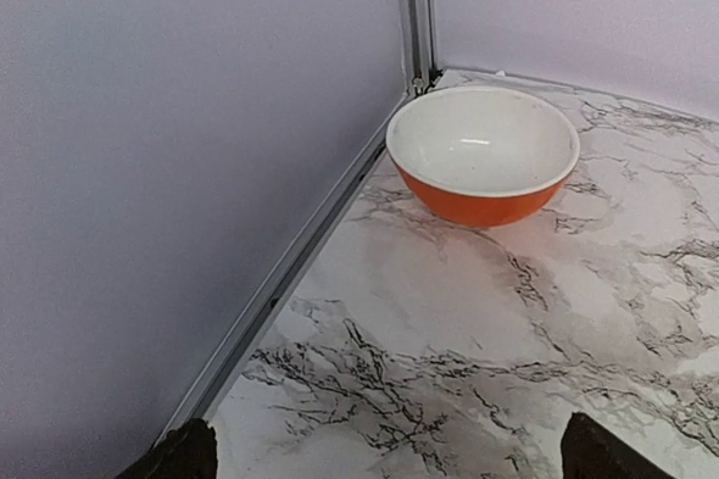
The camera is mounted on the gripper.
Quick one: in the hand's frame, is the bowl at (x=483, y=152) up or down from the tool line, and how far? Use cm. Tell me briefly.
You'd move 2 centimeters up.

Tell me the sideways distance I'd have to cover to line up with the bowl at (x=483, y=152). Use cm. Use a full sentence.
Seen from the wrist camera, the bowl at (x=483, y=152) is offset from the fingertips by 7 centimeters to the right.

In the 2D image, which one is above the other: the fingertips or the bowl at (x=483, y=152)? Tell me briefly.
The bowl at (x=483, y=152) appears above the fingertips in the 2D image.

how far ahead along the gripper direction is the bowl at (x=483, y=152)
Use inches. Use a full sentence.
Depth-wise, along the approach, the bowl at (x=483, y=152) lies in front of the fingers by 8 inches.

